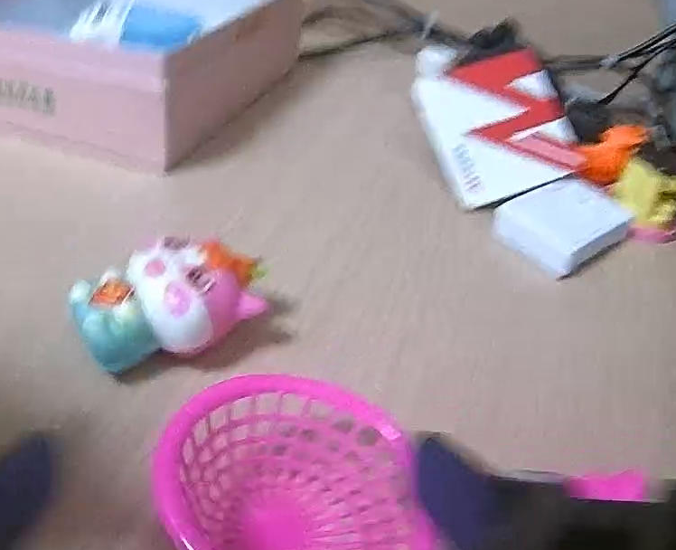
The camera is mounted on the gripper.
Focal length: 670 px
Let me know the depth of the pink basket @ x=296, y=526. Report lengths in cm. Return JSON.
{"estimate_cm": 19.7}
